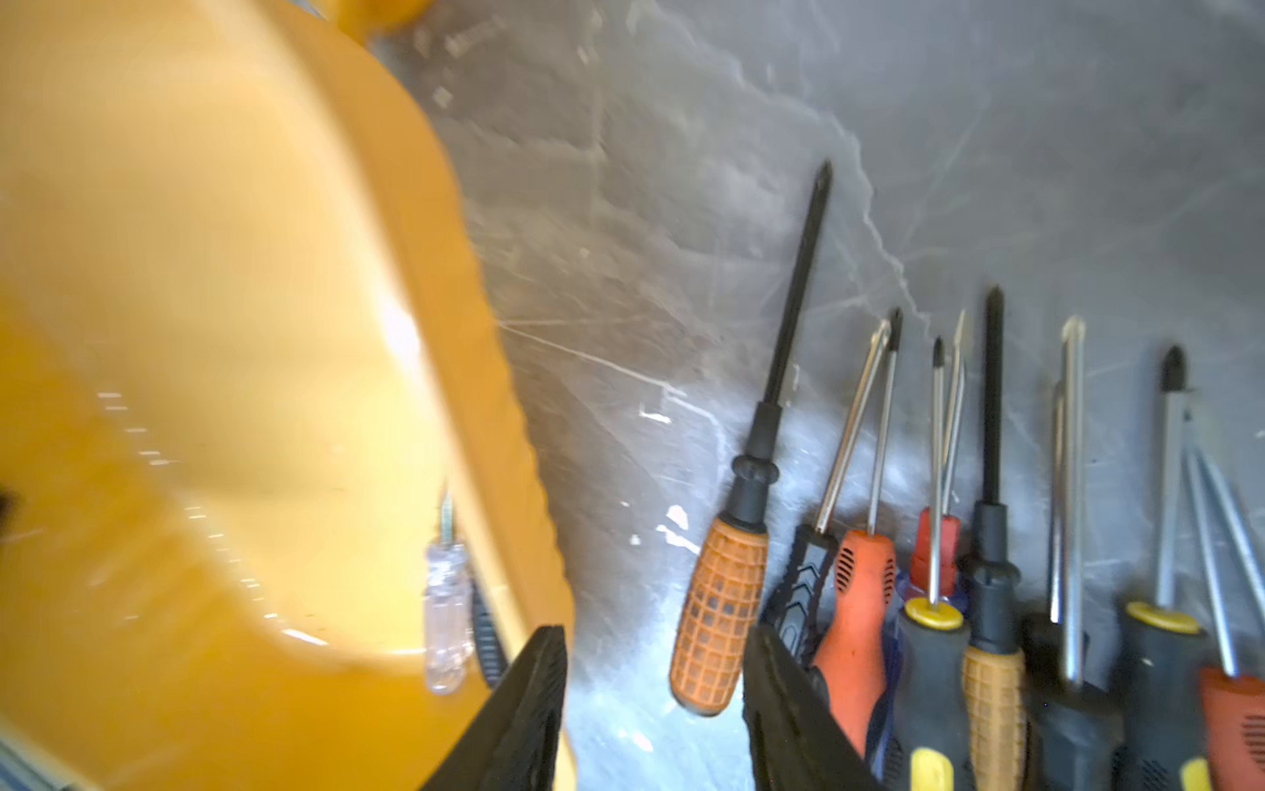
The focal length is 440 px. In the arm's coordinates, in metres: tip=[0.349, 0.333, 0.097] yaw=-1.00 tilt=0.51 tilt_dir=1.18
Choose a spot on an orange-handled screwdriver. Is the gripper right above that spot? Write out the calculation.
Orange-handled screwdriver: pixel (718, 609)
Where the gripper would land: (703, 539)
Error right in the image ≈ 0.006 m
Error up in the image ≈ -0.020 m
Image right, in the arm's axes = (cos(yaw), sin(yaw)) = (cos(-1.00), sin(-1.00)) = (0.540, -0.841)
Image up, in the arm's axes = (-sin(yaw), cos(yaw)) = (0.841, 0.540)
Move = error right × image right + error up × image up = 0.006 × (0.540, -0.841) + (-0.020) × (0.841, 0.540) = (-0.014, -0.016) m
Target = tip + move = (0.349, 0.333) + (-0.014, -0.016) = (0.335, 0.317) m
Distance to move = √((-0.014)² + (-0.016)²) = 0.021 m
Lined up (within 0.02 m)? 0.021 ≥ 0.02, so no
